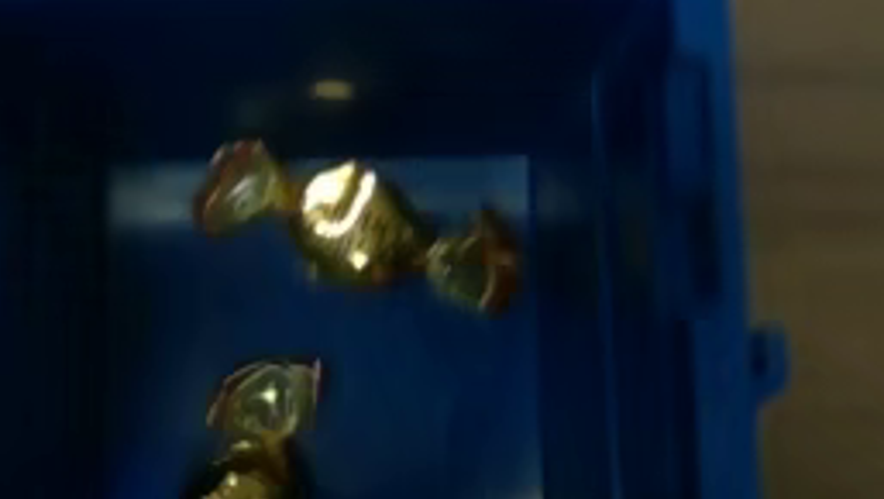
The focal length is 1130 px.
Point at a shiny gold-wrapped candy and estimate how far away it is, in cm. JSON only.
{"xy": [359, 232], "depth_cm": 20.8}
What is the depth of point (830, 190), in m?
0.225
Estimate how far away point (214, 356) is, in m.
0.208
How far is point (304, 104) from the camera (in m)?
0.182
